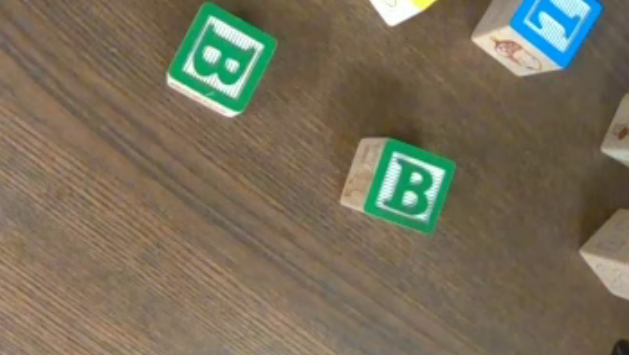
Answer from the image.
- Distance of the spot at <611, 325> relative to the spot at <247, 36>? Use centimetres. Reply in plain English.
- Roughly 21.7 centimeters.
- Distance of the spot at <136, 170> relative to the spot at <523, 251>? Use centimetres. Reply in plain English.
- Roughly 17.4 centimeters.
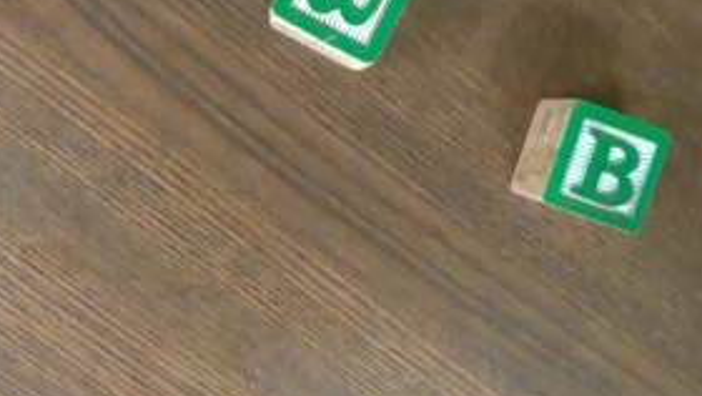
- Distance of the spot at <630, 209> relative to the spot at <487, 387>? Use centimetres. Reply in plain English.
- Roughly 7.3 centimeters.
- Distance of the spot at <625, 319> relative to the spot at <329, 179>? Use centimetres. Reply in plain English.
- Roughly 10.3 centimeters.
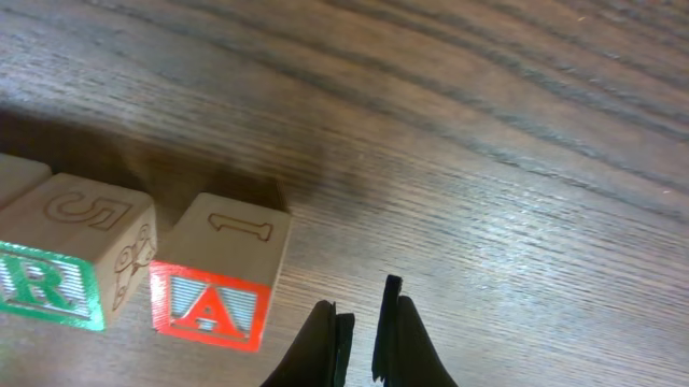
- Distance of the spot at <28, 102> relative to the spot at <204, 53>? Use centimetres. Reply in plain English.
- Roughly 5.3 centimeters.
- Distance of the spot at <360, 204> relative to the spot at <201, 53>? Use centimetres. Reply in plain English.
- Roughly 5.9 centimeters.
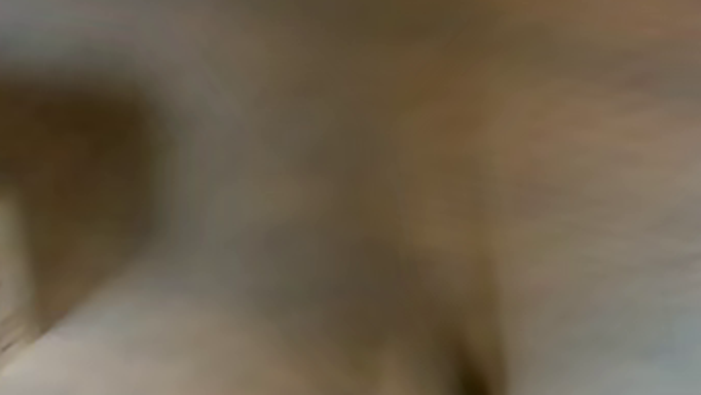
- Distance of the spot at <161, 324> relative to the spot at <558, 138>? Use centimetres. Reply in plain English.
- Roughly 6.4 centimeters.
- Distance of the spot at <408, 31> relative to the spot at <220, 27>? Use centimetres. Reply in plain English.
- Roughly 2.2 centimeters.
